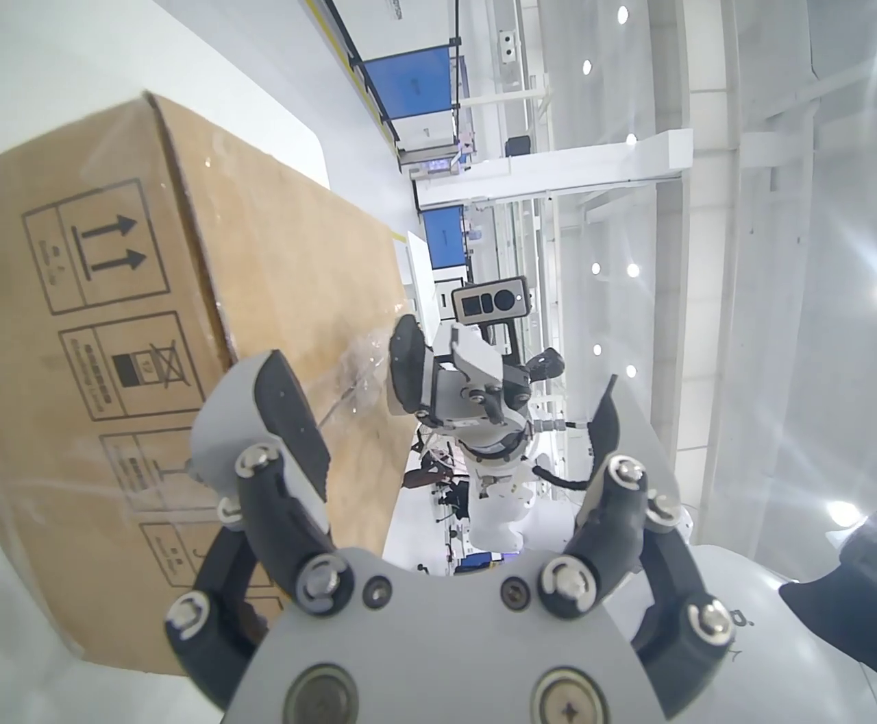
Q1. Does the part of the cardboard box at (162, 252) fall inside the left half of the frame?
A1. yes

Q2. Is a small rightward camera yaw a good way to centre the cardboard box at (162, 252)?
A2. no

